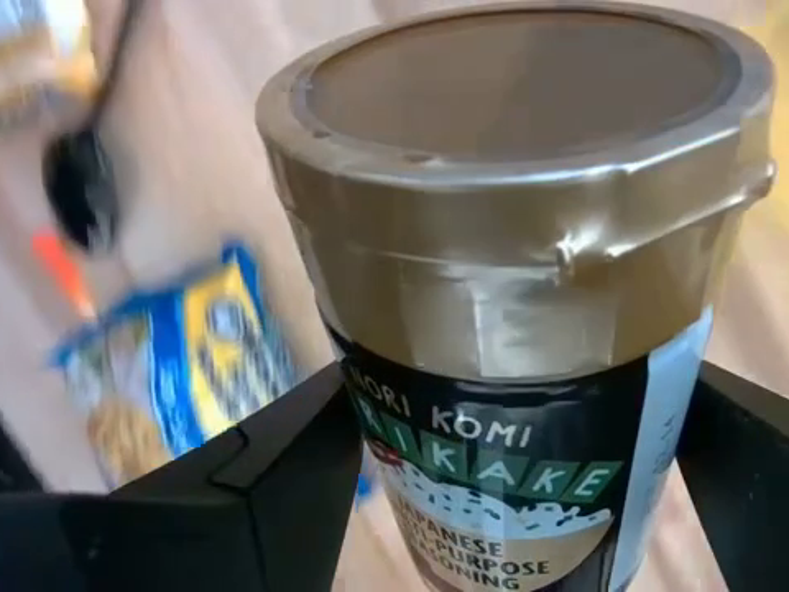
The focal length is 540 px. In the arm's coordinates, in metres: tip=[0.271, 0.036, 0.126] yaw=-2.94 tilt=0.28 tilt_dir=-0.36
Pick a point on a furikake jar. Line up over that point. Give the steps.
Furikake jar: at (516, 282)
Where the gripper would land: (525, 383)
Error right in the picture ≈ 0.005 m
Error up in the picture ≈ 0.032 m
Picture right, in the arm's axes = (cos(yaw), sin(yaw)) = (cos(-2.94), sin(-2.94)) = (-0.980, -0.200)
Picture up, in the arm's axes = (-sin(yaw), cos(yaw)) = (0.200, -0.980)
Move = error right × picture right + error up × picture up = 0.005 × (-0.980, -0.200) + 0.032 × (0.200, -0.980) = (0.002, -0.032) m
New position = tip + move = (0.271, 0.036) + (0.002, -0.032) = (0.273, 0.004) m
Length of the move = √(0.002² + (-0.032)²) = 0.032 m
Lined up before moving (within 0.02 m)? 0.032 ≥ 0.02, so no
